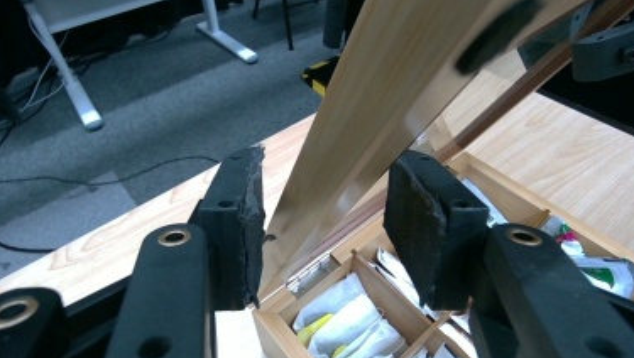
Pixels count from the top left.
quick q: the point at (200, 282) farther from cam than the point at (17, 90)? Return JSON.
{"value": false}
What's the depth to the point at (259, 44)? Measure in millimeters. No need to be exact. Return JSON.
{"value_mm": 1942}
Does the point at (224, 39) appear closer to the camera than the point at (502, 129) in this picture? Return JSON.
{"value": false}
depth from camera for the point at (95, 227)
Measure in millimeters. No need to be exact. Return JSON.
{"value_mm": 1139}
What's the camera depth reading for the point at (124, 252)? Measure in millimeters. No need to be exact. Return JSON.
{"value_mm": 335}
